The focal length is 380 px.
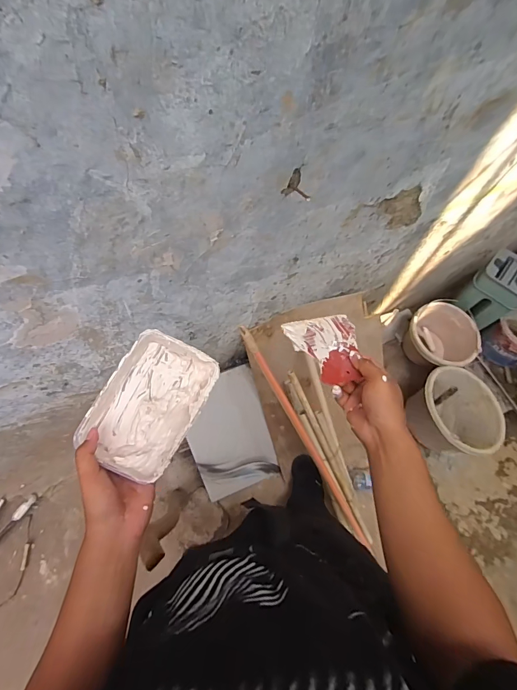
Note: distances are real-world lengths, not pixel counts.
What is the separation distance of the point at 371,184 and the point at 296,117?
274 mm

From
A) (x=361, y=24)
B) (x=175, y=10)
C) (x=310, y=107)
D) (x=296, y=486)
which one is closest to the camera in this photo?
(x=175, y=10)

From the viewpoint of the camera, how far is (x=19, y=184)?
34.6cm

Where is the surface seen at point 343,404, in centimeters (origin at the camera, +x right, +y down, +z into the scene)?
(11.9, 8.2, 55.8)

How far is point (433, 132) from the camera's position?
0.61 meters

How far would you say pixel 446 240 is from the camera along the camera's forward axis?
3.753ft

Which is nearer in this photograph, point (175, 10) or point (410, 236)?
point (175, 10)

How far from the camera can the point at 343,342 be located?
1.884 ft

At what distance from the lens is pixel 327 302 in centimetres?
106.7

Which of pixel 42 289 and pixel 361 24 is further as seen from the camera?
pixel 42 289

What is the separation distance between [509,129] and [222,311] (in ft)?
2.21

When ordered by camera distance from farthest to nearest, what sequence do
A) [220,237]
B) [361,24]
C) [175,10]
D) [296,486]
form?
[296,486]
[220,237]
[361,24]
[175,10]

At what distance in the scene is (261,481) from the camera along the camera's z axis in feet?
4.67

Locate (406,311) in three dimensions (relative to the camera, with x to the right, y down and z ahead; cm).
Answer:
(62.2, -14.9, 164.2)

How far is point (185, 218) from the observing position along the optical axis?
1.659 feet

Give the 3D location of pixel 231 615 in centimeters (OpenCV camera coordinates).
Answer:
(-2.6, 24.0, 35.9)

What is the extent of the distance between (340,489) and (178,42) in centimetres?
121.3

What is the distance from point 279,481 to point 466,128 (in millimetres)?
1210

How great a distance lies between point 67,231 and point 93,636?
1.423ft

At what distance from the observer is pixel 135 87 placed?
318mm

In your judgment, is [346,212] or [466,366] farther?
[466,366]

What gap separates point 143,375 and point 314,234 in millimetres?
428

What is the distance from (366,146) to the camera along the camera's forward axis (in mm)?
564
